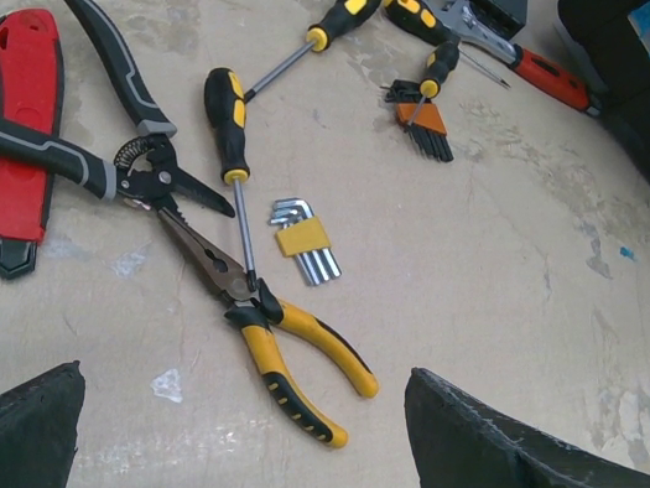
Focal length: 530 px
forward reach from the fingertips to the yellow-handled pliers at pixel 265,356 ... 8.4 centimeters.
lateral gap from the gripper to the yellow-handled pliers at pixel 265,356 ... Right 0.4 centimeters.
